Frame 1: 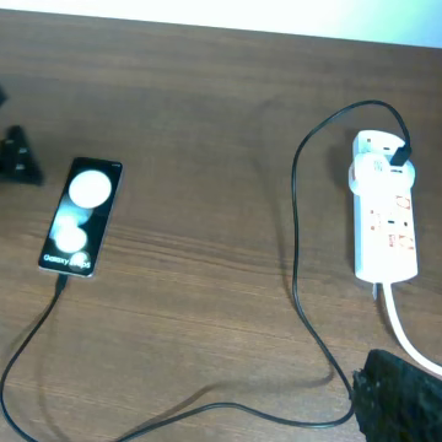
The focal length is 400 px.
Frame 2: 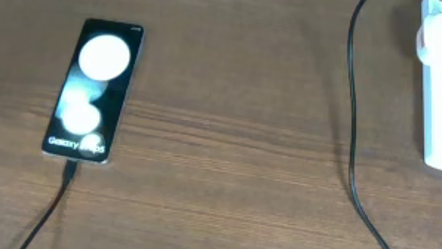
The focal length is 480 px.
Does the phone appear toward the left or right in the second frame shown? left
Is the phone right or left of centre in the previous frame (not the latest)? left
